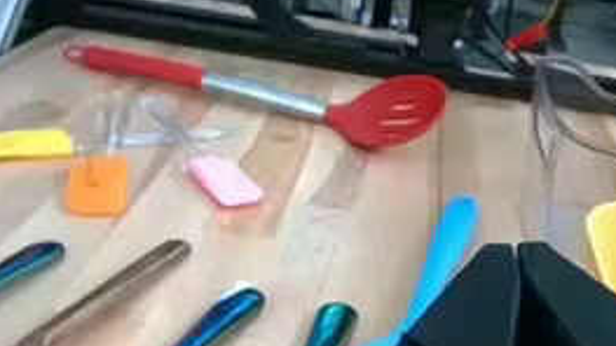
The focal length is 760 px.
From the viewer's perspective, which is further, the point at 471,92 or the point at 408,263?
the point at 471,92

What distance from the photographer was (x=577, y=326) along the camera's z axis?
7.6 centimetres

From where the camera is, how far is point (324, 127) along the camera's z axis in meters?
0.622

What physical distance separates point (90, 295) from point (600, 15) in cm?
386.5

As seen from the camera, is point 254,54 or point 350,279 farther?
point 254,54

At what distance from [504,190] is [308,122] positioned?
0.562 ft

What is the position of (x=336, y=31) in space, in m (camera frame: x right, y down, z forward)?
(0.031, -0.143, 0.782)

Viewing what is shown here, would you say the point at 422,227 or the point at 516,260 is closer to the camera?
the point at 516,260

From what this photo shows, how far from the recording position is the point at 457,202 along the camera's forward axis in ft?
1.647

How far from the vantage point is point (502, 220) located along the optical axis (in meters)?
0.507

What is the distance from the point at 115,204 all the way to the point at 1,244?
0.220 feet

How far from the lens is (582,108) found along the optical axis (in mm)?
735

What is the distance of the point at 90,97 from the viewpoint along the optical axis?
2.049ft

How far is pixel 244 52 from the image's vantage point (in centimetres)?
76.3

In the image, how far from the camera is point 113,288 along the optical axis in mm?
399

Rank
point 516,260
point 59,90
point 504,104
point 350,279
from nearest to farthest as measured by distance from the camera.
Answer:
point 516,260 < point 350,279 < point 59,90 < point 504,104

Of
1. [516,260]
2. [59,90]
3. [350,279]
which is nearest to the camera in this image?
[516,260]

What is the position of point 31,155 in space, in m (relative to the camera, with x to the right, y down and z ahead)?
(-0.170, -0.011, 0.523)

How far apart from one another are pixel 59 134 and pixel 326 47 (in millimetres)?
287

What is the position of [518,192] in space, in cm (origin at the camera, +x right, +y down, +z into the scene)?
(15.5, 1.5, 54.8)

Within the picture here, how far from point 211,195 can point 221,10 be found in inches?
13.95

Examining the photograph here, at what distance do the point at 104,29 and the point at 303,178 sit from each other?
337 mm

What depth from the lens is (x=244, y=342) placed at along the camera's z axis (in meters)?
0.375
